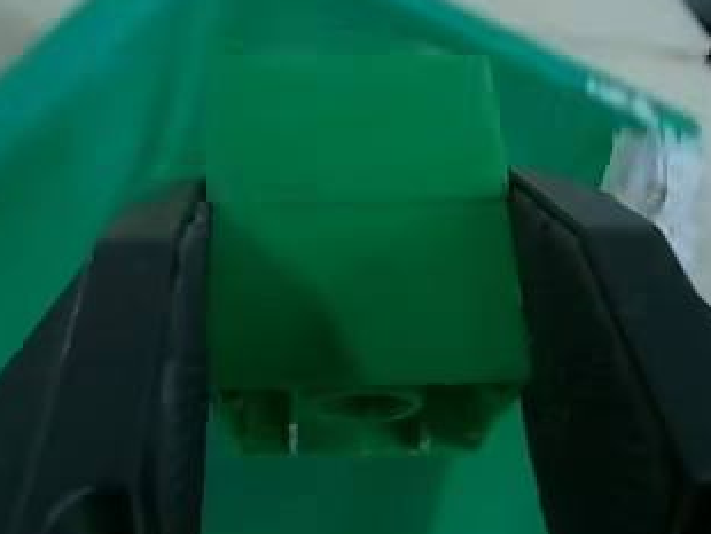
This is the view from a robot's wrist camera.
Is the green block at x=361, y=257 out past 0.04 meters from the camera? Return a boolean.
true
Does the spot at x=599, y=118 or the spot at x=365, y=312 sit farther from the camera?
the spot at x=599, y=118
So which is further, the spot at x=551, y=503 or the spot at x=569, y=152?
the spot at x=569, y=152
